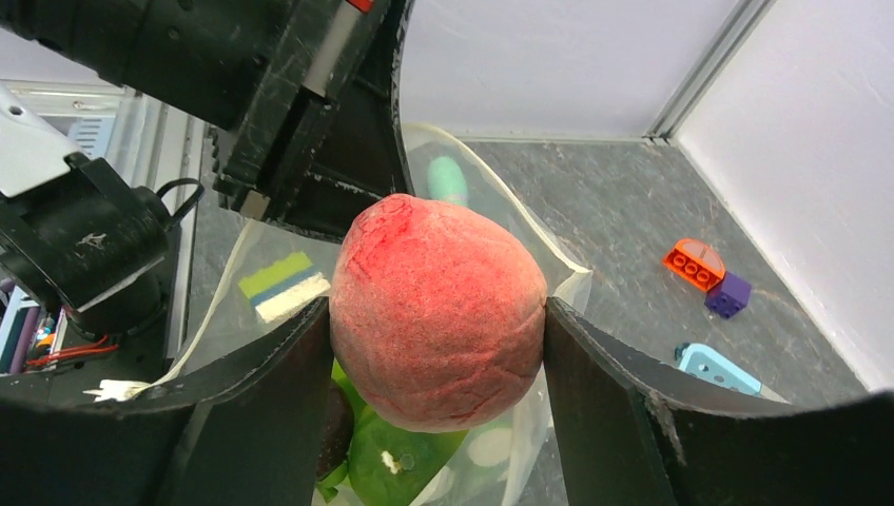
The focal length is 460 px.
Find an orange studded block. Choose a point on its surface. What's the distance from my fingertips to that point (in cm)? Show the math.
Where the fingertips would meet: at (439, 306), depth ≈ 15.0 cm
Orange studded block: at (694, 260), depth ≈ 53.8 cm
Ahead = object depth − fingertip depth = 53.8 − 15.0 = 38.8 cm
Right of the fingertips ≈ 29.8 cm
Down from the fingertips ≈ -0.9 cm
Straight-line distance = √(ahead² + right² + down²) = √(38.8² + 29.8² + (-0.9)²) = 48.9 cm
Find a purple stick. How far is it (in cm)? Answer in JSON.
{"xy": [28, 327], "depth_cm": 35.8}
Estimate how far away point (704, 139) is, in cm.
73.1
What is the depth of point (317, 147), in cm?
15.9
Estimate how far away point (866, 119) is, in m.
0.529
